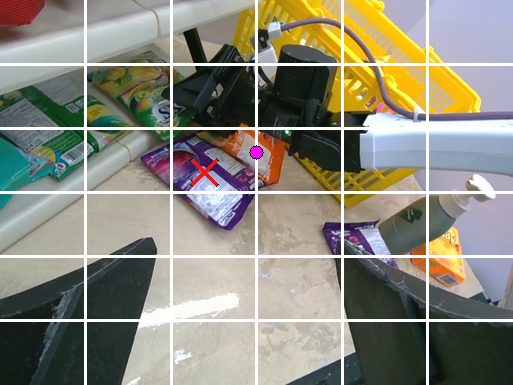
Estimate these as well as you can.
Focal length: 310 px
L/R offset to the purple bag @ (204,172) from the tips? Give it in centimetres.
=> left by 7 cm
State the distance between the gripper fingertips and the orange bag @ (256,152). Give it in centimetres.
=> 41 cm
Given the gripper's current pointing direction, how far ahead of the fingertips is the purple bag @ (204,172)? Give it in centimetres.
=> 25 cm
